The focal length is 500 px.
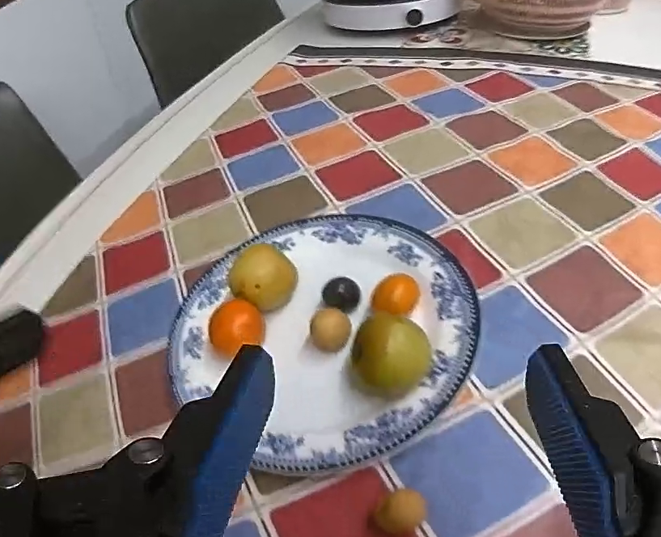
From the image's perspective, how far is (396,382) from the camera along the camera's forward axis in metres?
0.275

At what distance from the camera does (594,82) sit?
54.2cm

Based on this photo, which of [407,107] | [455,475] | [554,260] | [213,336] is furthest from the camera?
[407,107]

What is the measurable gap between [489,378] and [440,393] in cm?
3.7

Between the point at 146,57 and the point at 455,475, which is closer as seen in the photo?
the point at 455,475

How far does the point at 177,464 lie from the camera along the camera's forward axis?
85 millimetres

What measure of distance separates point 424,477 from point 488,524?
0.045m

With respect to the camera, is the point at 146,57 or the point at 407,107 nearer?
the point at 407,107

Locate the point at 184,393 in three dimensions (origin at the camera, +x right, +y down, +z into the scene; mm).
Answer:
(-98, 83, 315)

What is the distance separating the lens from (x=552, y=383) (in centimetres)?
10.1

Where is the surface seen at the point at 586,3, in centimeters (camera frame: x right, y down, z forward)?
(36.1, -37.9, 57.3)

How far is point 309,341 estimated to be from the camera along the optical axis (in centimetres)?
33.9

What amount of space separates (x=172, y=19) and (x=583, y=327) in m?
0.884

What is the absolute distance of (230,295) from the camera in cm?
37.6

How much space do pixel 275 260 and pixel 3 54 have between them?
91.3cm

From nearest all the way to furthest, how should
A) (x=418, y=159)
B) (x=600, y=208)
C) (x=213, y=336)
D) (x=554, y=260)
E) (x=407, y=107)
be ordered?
(x=213, y=336) < (x=554, y=260) < (x=600, y=208) < (x=418, y=159) < (x=407, y=107)

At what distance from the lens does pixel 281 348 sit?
33.9 centimetres

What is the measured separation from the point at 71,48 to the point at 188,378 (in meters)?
0.999

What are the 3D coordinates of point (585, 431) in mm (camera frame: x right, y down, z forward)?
(47, 33, 83)

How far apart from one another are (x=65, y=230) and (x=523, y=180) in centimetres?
47.9

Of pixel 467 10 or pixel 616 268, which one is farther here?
pixel 467 10

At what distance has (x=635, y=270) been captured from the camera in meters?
0.325

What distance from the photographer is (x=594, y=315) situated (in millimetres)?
308
